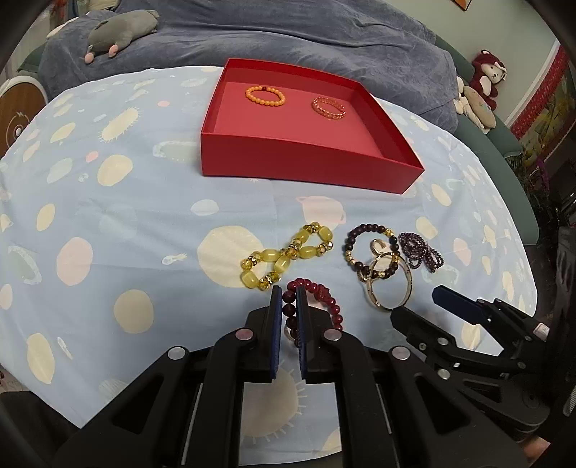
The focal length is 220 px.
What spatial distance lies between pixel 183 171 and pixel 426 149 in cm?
43.4

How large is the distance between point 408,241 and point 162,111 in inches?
13.65

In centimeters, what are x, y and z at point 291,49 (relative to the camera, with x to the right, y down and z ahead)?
(1.0, -72.8, 65.3)

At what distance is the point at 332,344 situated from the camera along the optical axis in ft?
0.238

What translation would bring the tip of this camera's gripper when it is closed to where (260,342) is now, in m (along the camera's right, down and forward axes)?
(-0.010, 0.007, -0.053)

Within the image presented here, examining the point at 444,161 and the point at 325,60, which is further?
the point at 325,60

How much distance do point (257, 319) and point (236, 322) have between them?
0.187 feet

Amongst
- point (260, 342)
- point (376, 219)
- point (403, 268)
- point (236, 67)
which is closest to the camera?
point (260, 342)

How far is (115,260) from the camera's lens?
0.135 m

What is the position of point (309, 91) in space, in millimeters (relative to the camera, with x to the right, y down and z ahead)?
(38, -257, 341)

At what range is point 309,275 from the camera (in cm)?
17.2

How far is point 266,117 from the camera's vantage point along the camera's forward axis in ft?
0.876

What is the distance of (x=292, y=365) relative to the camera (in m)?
0.135

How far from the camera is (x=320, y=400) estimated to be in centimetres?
12.5

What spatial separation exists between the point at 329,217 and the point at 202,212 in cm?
11.4

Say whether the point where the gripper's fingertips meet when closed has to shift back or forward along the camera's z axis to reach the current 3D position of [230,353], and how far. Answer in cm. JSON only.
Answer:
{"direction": "back", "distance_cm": 6.5}

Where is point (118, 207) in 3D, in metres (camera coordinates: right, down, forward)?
(-0.153, -0.024, 0.156)

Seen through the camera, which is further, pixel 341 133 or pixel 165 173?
pixel 341 133

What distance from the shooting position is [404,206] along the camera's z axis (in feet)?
0.802

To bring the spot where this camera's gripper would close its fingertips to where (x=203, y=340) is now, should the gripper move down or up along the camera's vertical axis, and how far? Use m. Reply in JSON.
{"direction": "down", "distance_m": 0.037}

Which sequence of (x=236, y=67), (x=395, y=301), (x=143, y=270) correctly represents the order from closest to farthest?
(x=143, y=270) → (x=395, y=301) → (x=236, y=67)

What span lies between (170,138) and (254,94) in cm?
16.3

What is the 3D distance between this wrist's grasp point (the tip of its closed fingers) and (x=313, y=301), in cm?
3.7

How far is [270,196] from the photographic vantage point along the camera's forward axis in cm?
20.1

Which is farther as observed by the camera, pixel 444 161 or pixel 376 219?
pixel 444 161

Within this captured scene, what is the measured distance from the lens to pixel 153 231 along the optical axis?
156 millimetres

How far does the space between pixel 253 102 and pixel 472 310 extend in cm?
36.0
